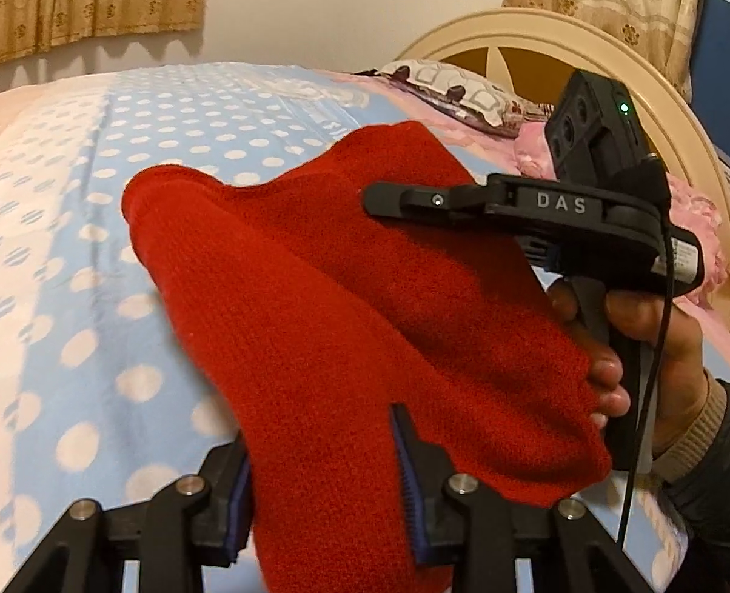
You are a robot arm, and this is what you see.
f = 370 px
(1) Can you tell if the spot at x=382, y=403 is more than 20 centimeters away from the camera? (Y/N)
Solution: N.
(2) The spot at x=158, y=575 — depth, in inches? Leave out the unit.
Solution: 1.7
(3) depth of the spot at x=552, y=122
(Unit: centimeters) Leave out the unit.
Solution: 19.5
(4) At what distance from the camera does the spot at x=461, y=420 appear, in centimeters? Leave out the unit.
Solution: 14.4
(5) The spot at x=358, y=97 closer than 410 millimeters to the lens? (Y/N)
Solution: N.
